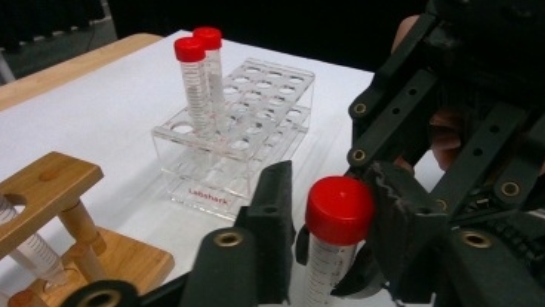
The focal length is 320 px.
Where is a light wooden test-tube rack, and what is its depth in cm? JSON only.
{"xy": [48, 186], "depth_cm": 17.0}
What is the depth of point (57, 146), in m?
0.33
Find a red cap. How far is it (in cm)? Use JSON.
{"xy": [339, 205], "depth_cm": 8.8}
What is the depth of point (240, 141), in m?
0.24
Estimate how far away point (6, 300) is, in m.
0.17
